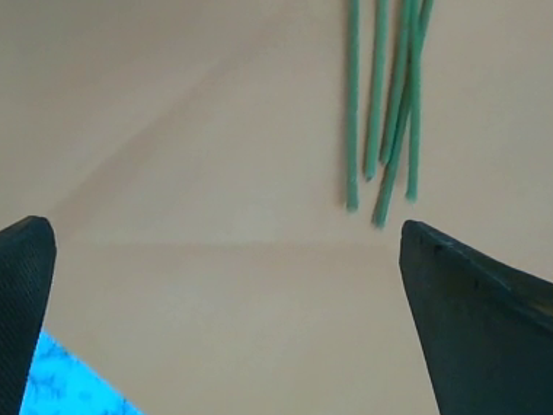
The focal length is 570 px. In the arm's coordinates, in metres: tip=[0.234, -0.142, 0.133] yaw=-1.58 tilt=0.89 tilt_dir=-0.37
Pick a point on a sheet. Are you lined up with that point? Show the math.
Sheet: pixel (124, 26)
Spot straight below the gripper: (120, 185)
Error right in the image ≈ 0.002 m
Error up in the image ≈ 0.071 m
Image right, in the arm's axes = (cos(yaw), sin(yaw)) = (cos(-1.58), sin(-1.58)) = (-0.009, -1.000)
Image up, in the arm's axes = (-sin(yaw), cos(yaw)) = (1.000, -0.009)
Move = error right × image right + error up × image up = 0.002 × (-0.009, -1.000) + 0.071 × (1.000, -0.009) = (0.071, -0.003) m
Goal = tip + move = (0.234, -0.142) + (0.071, -0.003) = (0.305, -0.145) m
Distance to move = √(0.071² + (-0.003)²) = 0.071 m
Lined up (within 0.02 m)? 0.071 ≥ 0.02, so no
